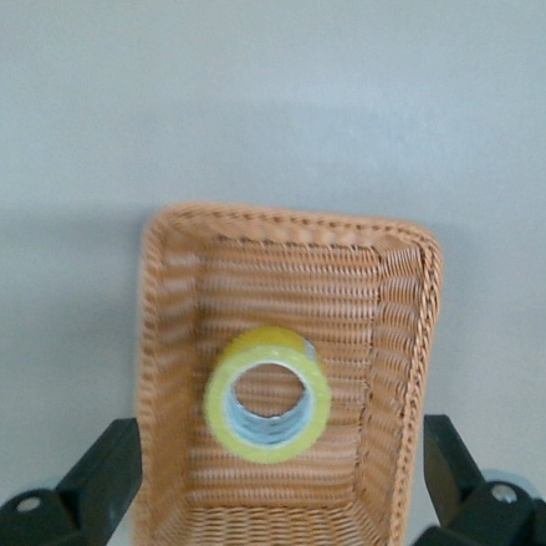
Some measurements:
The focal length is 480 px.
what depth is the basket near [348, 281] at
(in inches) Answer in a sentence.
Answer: The basket near [348, 281] has a depth from the camera of 17.5 inches.
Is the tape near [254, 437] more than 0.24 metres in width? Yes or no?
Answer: No
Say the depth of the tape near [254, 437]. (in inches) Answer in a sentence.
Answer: The camera sees the tape near [254, 437] at a depth of 17.0 inches.
